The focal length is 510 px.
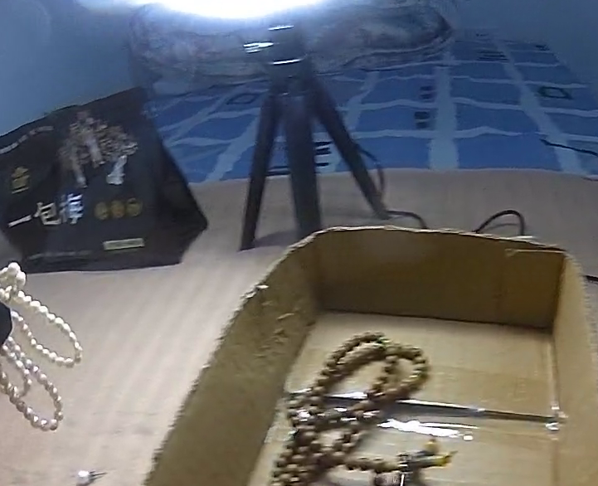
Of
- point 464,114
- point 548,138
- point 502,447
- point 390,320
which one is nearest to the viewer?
point 502,447

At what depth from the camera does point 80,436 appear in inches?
11.83

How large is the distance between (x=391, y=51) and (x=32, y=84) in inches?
29.01

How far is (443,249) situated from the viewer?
0.302 metres

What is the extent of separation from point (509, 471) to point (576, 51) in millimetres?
1544

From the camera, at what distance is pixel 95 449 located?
0.943 feet

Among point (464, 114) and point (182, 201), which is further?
point (464, 114)

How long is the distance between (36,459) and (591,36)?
5.491 ft

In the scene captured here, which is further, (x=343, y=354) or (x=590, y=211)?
(x=590, y=211)

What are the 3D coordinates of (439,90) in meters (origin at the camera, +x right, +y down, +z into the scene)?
(0.237, -0.283, 0.870)

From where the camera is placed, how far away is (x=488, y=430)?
9.39 inches

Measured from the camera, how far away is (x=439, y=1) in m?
0.962

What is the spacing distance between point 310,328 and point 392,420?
0.307 feet

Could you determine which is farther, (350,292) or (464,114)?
(464,114)

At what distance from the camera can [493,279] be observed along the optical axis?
0.296 meters

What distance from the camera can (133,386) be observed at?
332mm

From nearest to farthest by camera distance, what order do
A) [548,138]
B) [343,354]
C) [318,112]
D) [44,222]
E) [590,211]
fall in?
1. [343,354]
2. [318,112]
3. [590,211]
4. [44,222]
5. [548,138]

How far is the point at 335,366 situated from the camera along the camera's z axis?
0.286 m

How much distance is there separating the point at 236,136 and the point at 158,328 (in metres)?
0.472

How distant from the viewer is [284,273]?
1.017 ft

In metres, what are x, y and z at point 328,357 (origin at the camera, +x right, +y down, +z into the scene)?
(0.018, 0.070, 0.307)

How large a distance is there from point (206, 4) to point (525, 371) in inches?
12.65

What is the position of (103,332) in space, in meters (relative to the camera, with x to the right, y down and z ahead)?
(-0.162, 0.065, 0.394)
